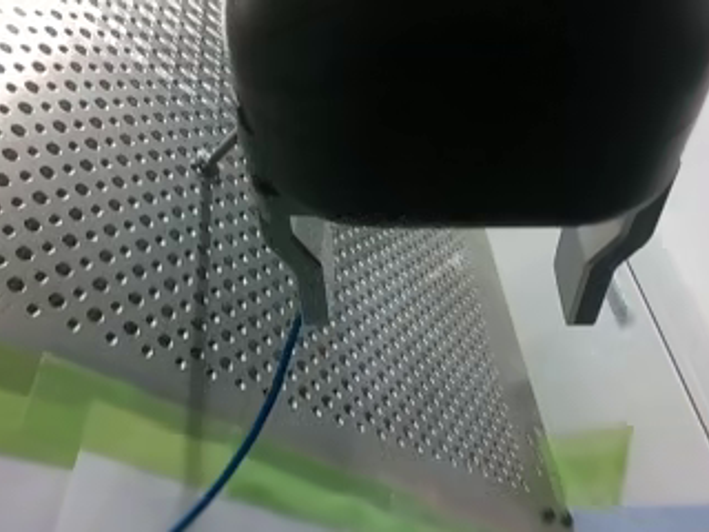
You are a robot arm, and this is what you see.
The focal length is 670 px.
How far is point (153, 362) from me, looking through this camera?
Its depth is about 369 millimeters.
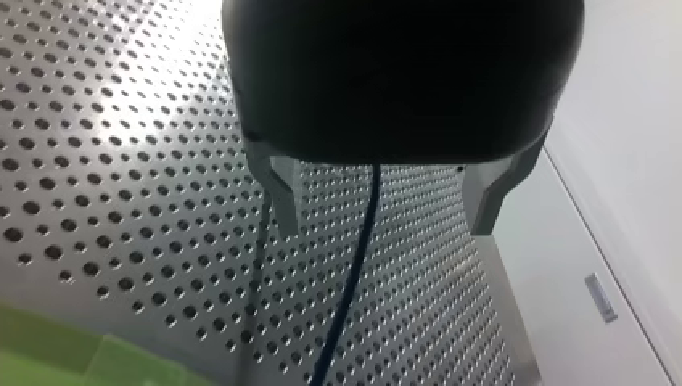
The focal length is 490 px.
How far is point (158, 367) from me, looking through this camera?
Its depth is about 260 millimeters.
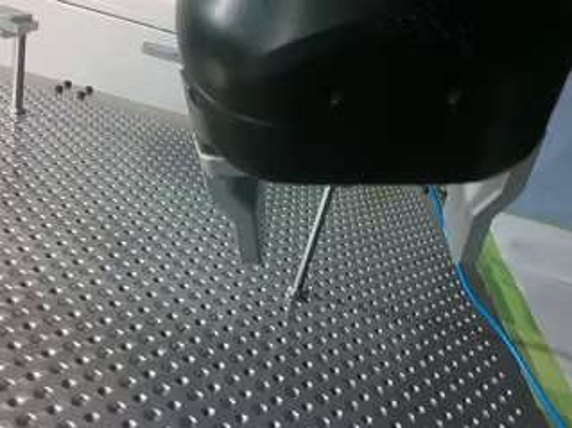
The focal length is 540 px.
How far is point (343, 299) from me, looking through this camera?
Its depth is about 465 millimeters.
